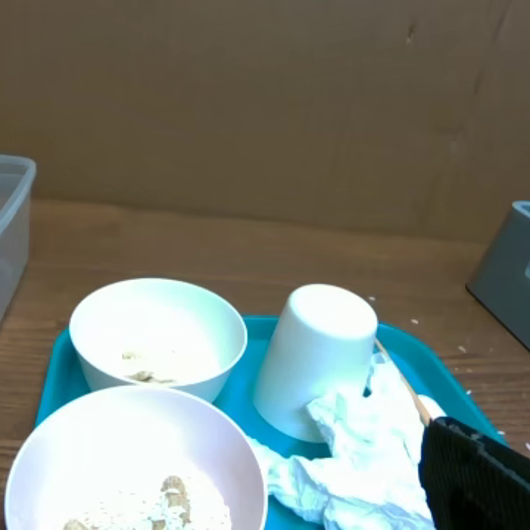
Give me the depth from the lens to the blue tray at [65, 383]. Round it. ~33 cm
